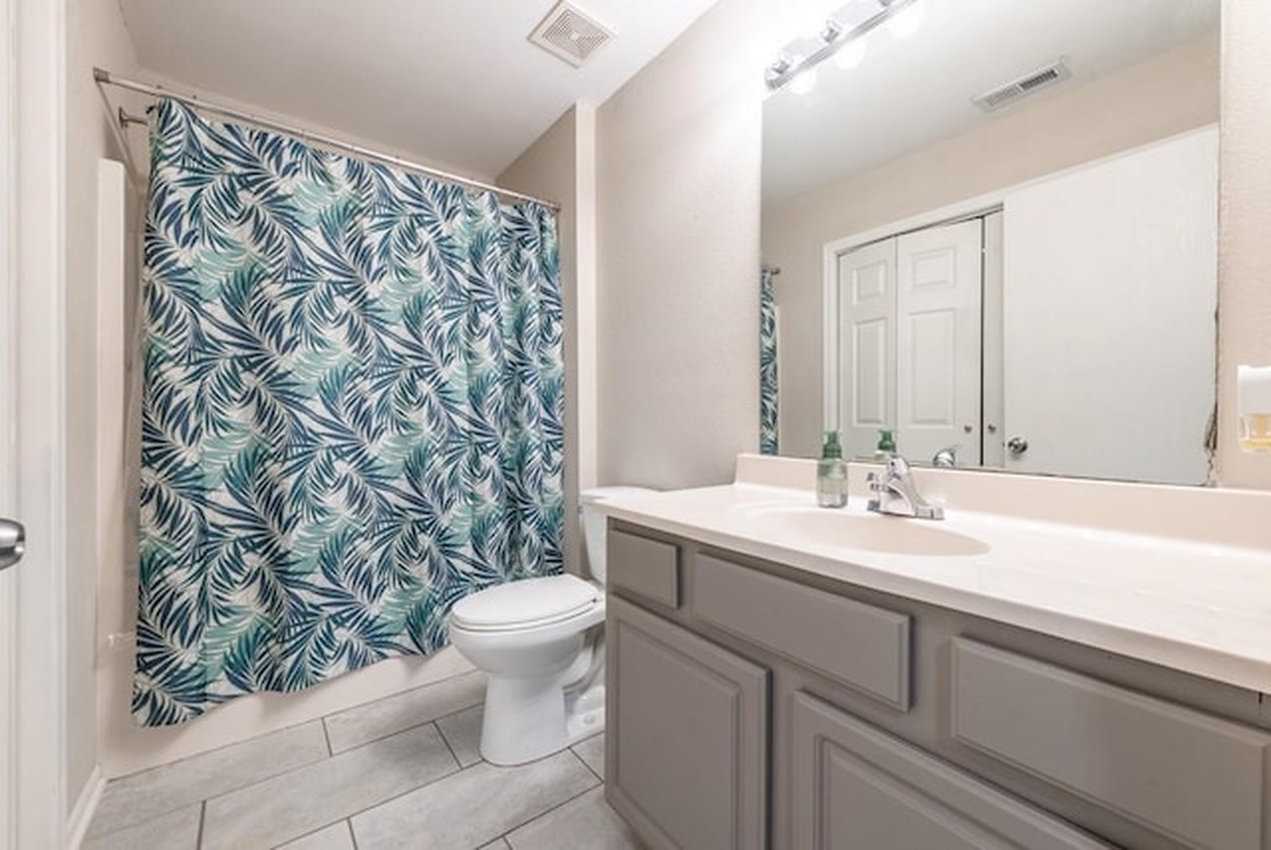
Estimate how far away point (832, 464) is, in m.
1.164
